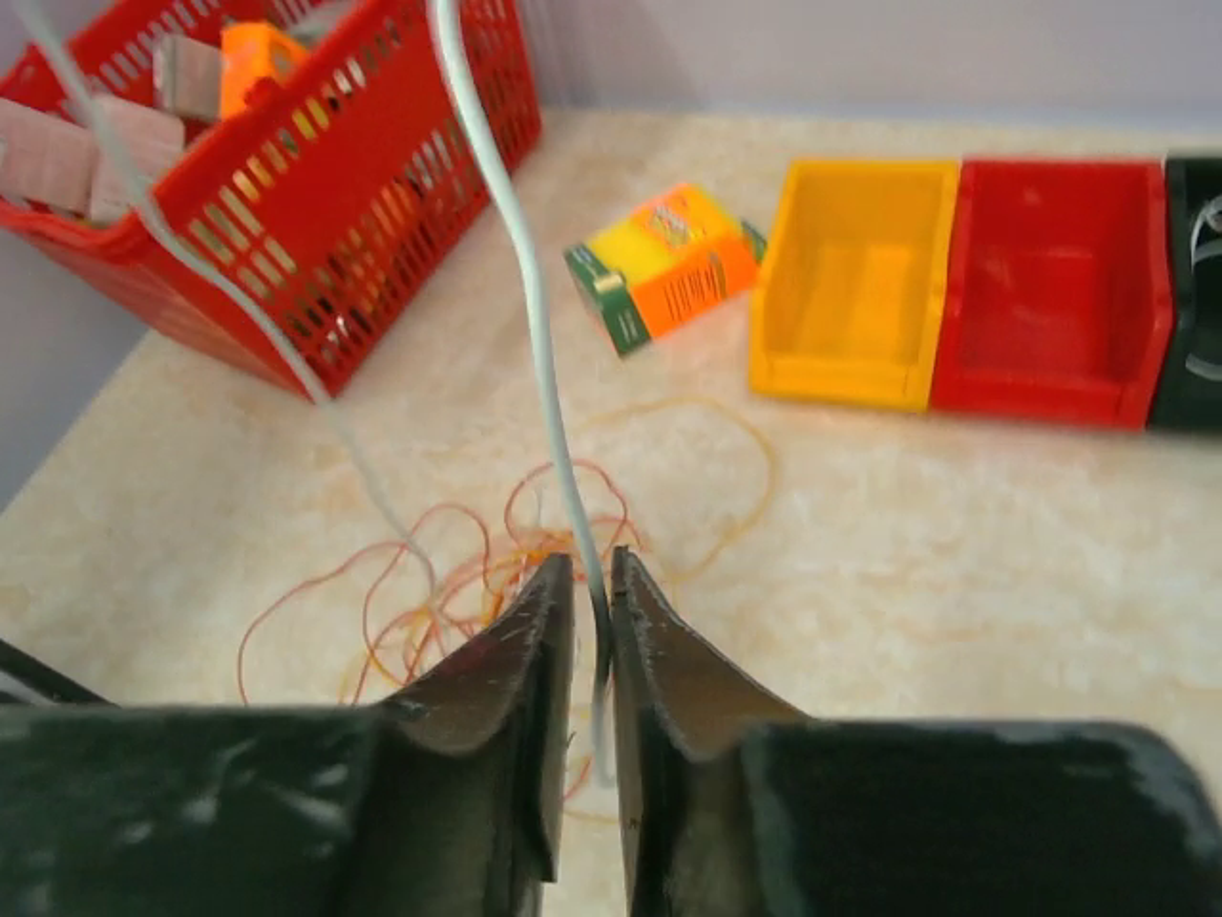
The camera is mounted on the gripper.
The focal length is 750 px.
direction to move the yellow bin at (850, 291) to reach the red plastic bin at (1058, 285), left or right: right
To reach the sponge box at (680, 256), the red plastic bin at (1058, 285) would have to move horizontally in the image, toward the left.
